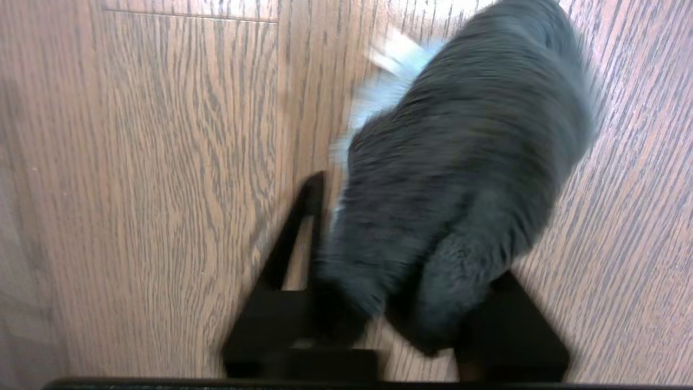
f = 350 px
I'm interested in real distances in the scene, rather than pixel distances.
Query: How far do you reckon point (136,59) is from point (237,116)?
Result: 8.4 centimeters
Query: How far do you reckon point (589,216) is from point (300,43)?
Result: 22.0 centimeters
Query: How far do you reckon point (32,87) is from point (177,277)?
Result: 18.7 centimeters
